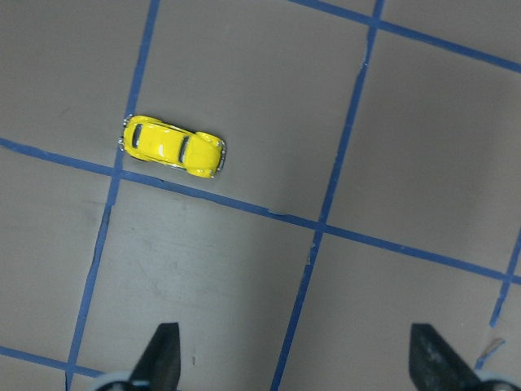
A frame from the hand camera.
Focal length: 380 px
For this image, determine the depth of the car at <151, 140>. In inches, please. around 15.6 inches
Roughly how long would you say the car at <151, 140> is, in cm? around 11.3 centimetres
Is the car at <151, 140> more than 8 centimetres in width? no
